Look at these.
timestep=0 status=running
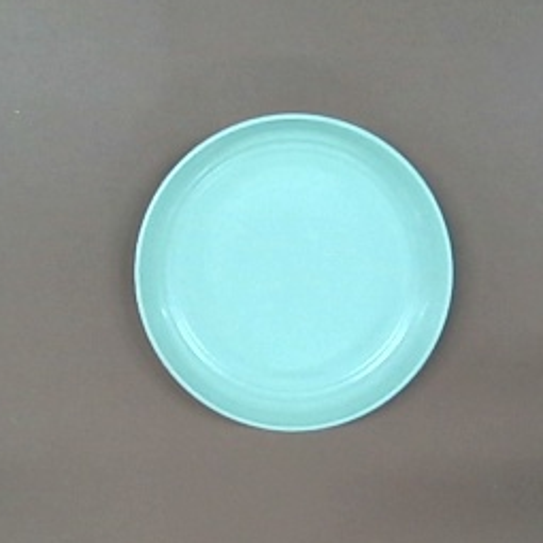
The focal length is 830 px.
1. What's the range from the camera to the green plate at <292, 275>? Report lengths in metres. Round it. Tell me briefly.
Maybe 0.54 m.
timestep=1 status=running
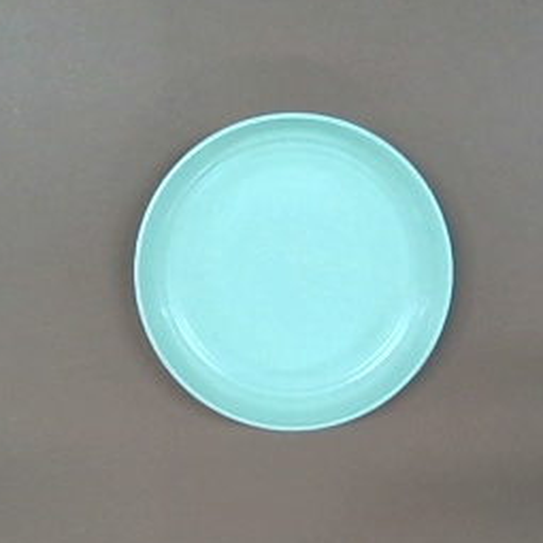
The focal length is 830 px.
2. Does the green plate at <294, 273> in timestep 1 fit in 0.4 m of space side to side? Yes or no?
yes
